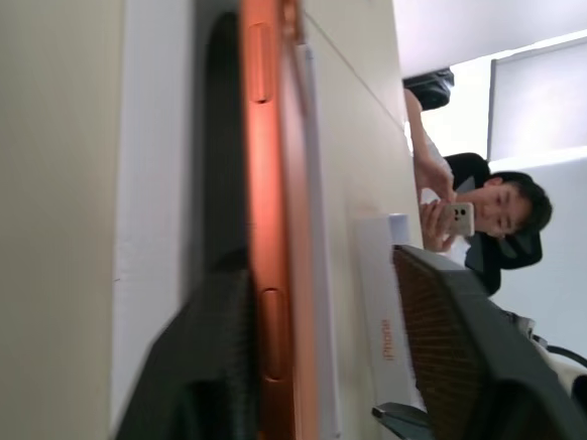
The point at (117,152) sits ten centimetres from the camera.
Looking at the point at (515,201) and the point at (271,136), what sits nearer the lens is the point at (271,136).
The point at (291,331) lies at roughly eight centimetres from the camera.
